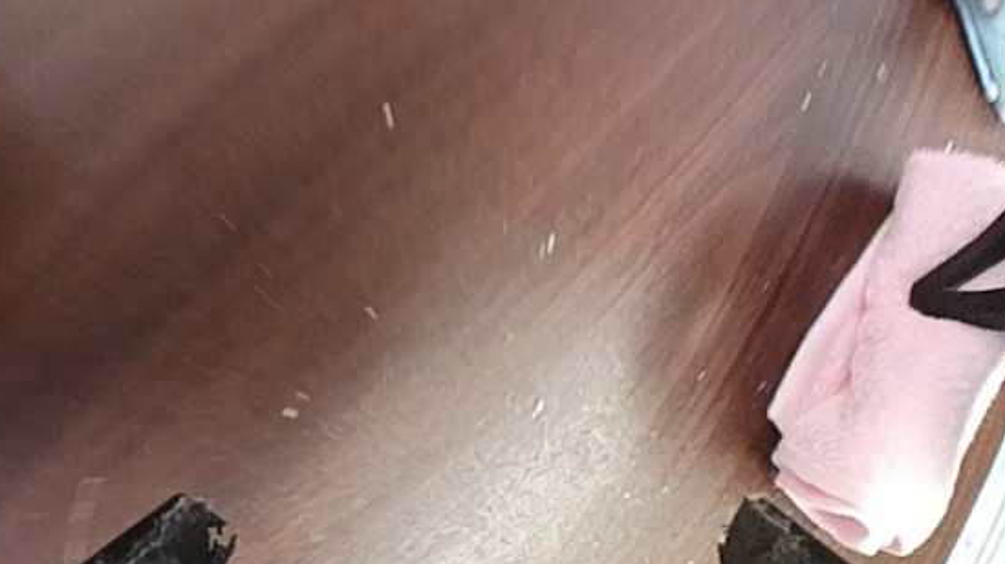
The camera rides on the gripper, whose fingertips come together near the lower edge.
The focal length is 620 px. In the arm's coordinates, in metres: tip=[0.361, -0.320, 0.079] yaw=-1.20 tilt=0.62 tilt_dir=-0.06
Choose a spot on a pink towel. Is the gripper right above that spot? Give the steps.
Pink towel: at (886, 392)
Where the gripper would land: (394, 453)
Error right in the picture: about 0.160 m
Error up in the picture: about 0.006 m
Picture right, in the arm's axes = (cos(yaw), sin(yaw)) = (cos(-1.20), sin(-1.20)) = (0.362, -0.932)
Picture up, in the arm's axes = (-sin(yaw), cos(yaw)) = (0.932, 0.362)
Move = error right * picture right + error up * picture up = 0.160 * (0.362, -0.932) + 0.006 * (0.932, 0.362) = (0.064, -0.147) m
Target = tip + move = (0.361, -0.320) + (0.064, -0.147) = (0.425, -0.467) m
Distance to move = sqrt(0.064^2 + (-0.147)^2) = 0.160 m
Lined up (within 0.02 m)? 0.160 >= 0.02, so no
